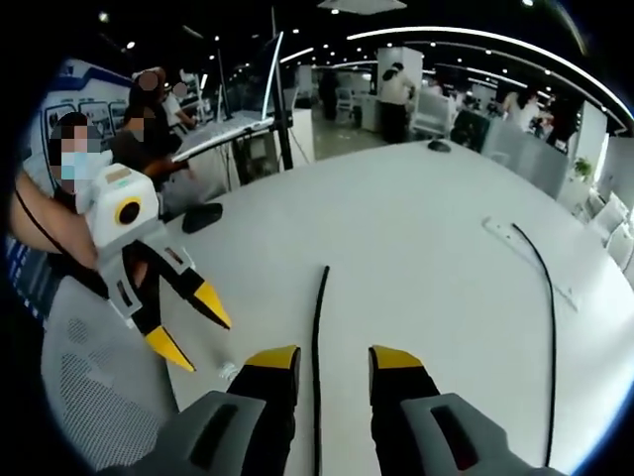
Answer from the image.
Question: Give the 3D distance separating pixel (330,138) and pixel (388,252).
a. 167.9 cm b. 85.0 cm c. 331.3 cm
Answer: c.

Question: What is the distance between pixel (449,194) and pixel (424,175), measured point to point?
a. 7.2 cm b. 10.8 cm
Answer: b.

Question: What's the distance from my viewpoint to pixel (492,242)?
a. 16.5 cm b. 30.7 cm
Answer: b.

Question: Is pixel (269,218) farther from the camera than pixel (330,138)?
a. No b. Yes
Answer: a.

Question: Estimate how far from the lens pixel (499,291) is.
a. 8.1 cm b. 23.3 cm c. 13.7 cm
Answer: b.

Question: How far is pixel (499,291) to pixel (492,242)?
a. 6.4 cm b. 3.5 cm c. 11.9 cm
Answer: c.

